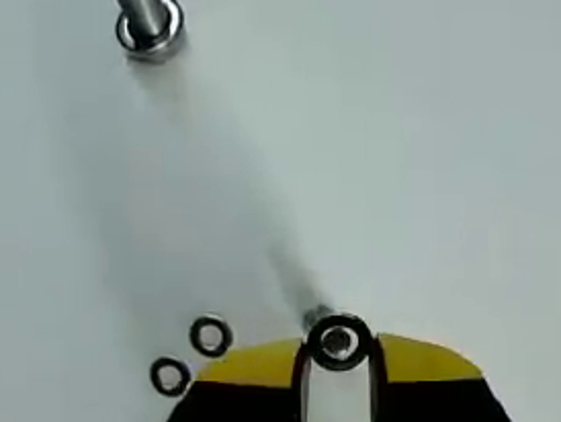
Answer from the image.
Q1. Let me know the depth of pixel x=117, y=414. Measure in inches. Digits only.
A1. 7.3

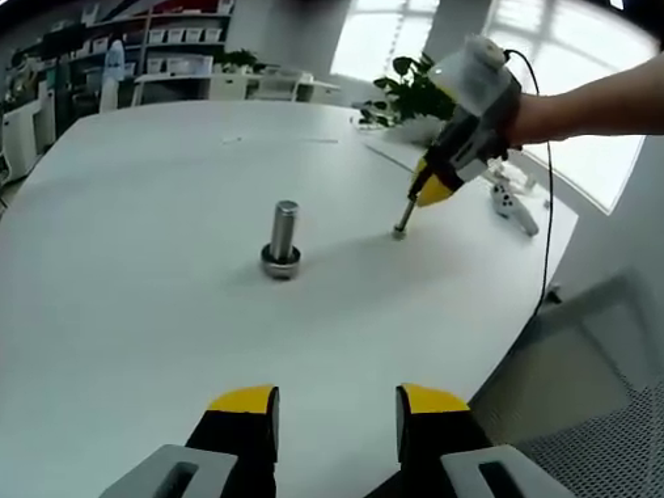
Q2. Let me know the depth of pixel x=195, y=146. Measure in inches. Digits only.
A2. 18.5

